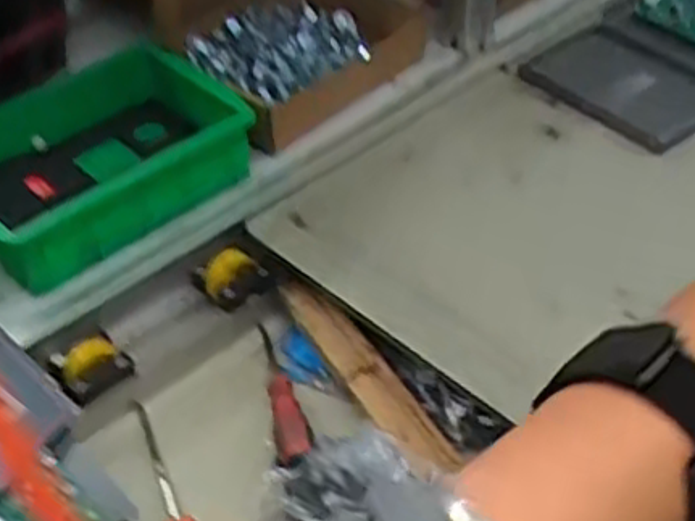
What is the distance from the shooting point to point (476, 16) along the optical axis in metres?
1.021

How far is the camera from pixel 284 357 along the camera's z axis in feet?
2.967

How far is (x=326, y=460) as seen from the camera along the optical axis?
747 millimetres

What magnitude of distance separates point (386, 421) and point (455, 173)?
314 mm

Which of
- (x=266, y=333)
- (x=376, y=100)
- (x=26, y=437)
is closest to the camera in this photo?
(x=26, y=437)

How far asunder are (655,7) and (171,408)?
686mm

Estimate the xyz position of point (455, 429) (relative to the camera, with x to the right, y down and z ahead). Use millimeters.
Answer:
(84, 132, 811)

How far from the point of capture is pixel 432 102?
0.990 metres

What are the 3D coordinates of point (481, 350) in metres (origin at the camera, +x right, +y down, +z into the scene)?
(0.100, 0.068, 0.782)

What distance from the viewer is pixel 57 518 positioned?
637 mm

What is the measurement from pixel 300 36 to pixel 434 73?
0.160 m

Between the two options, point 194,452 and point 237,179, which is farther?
point 237,179

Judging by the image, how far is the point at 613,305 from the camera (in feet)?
2.799

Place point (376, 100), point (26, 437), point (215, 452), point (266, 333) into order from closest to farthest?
point (26, 437)
point (215, 452)
point (266, 333)
point (376, 100)

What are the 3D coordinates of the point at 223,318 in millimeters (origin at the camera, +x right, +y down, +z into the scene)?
(-107, 50, 893)

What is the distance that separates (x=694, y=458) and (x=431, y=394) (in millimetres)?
568

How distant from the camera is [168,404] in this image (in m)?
0.856

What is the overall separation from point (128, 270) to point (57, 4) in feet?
0.889

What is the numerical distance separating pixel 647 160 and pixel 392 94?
0.949ft

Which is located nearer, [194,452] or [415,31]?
[194,452]

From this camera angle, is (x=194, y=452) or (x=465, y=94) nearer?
(x=194, y=452)

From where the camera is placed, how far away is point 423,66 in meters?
1.083

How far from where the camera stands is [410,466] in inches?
28.86
